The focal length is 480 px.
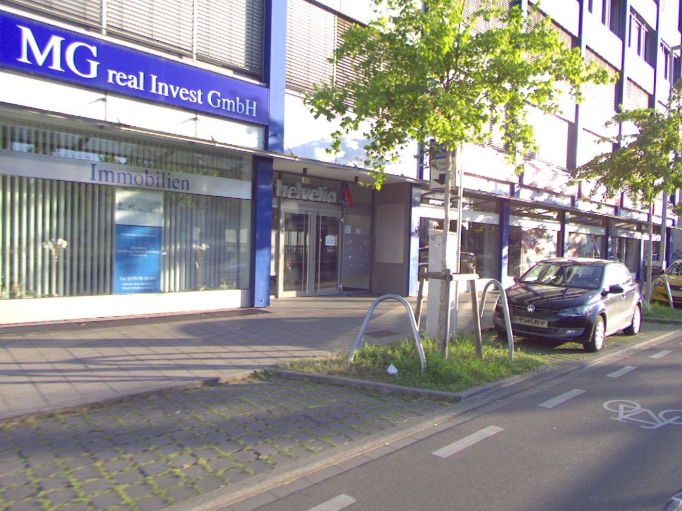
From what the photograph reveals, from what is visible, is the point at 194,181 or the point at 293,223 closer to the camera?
the point at 194,181

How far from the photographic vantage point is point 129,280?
8.21 meters

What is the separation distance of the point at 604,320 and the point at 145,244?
25.8 feet

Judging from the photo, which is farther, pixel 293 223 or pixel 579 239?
pixel 579 239

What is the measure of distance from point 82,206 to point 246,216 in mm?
3231

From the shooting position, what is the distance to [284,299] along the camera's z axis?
11.2m

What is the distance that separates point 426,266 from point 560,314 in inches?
106

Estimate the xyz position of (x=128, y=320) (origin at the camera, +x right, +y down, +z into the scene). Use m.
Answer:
(-3.47, 1.02, 7.58)

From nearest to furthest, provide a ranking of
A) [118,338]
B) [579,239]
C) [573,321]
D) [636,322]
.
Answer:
1. [118,338]
2. [573,321]
3. [636,322]
4. [579,239]

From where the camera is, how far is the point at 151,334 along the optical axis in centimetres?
666

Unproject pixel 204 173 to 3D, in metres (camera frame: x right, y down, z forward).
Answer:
(-2.79, -1.62, 9.62)

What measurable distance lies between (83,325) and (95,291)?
1.23m

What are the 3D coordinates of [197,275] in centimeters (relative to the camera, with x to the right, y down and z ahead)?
(-293, 40, 960)

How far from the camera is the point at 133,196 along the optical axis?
8.22 metres

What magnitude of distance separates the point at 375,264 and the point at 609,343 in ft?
22.4

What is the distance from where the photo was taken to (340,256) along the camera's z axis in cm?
1339

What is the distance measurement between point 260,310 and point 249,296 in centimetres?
60

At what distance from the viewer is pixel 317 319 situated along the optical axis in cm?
868

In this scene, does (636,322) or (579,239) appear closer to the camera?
(636,322)

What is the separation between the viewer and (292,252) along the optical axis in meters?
17.4

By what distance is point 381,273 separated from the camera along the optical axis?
1415 centimetres

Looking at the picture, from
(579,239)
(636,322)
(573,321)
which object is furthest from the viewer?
(579,239)

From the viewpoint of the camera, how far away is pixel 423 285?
6.75 meters
